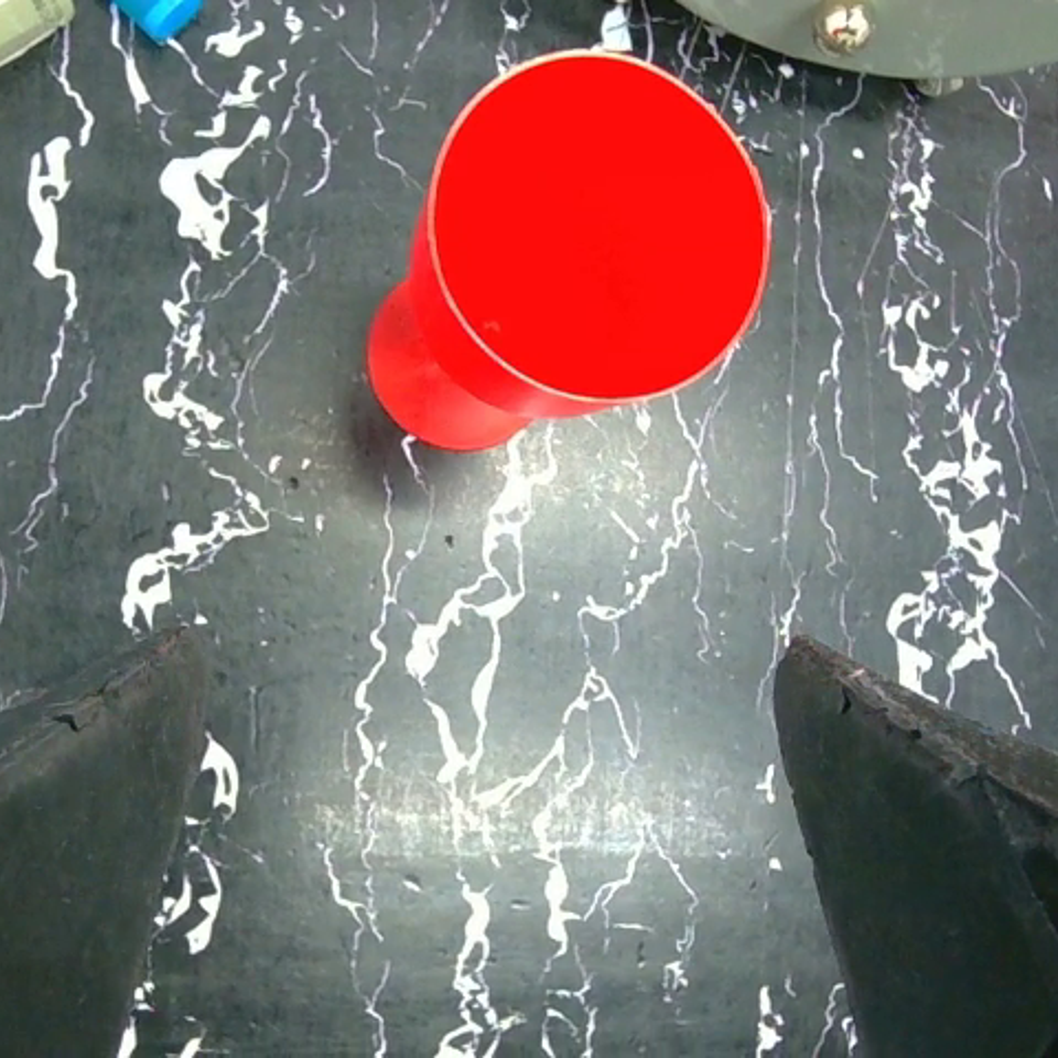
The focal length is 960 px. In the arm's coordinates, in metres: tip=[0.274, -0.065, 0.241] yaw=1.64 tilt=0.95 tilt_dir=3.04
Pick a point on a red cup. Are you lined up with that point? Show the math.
Red cup: at (576, 298)
Going straight down, the gripper lands at: (357, 613)
Error right in the image ≈ 0.037 m
Error up in the image ≈ 0.079 m
Image right, in the arm's axes = (cos(yaw), sin(yaw)) = (cos(1.64), sin(1.64)) = (-0.069, 0.998)
Image up, in the arm's axes = (-sin(yaw), cos(yaw)) = (-0.998, -0.069)
Move = error right × image right + error up × image up = 0.037 × (-0.069, 0.998) + 0.079 × (-0.998, -0.069) = (-0.081, 0.031) m
New position = tip + move = (0.274, -0.065) + (-0.081, 0.031) = (0.193, -0.034) m
Distance to move = √((-0.081)² + 0.031²) = 0.087 m
Lined up (within 0.02 m)? 0.087 ≥ 0.02, so no
